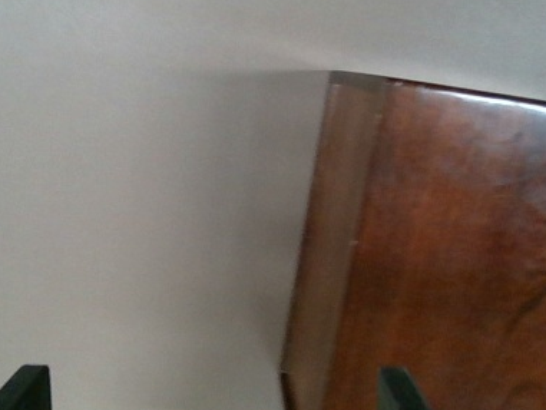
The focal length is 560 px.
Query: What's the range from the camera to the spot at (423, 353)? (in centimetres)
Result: 41 centimetres
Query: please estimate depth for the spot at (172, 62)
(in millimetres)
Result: 549 millimetres
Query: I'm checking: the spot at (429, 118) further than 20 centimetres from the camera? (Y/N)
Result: Y
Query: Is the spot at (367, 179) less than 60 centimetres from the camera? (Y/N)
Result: Y
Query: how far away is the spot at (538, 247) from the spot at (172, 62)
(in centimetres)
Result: 37 centimetres
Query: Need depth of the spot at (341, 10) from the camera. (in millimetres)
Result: 548 millimetres
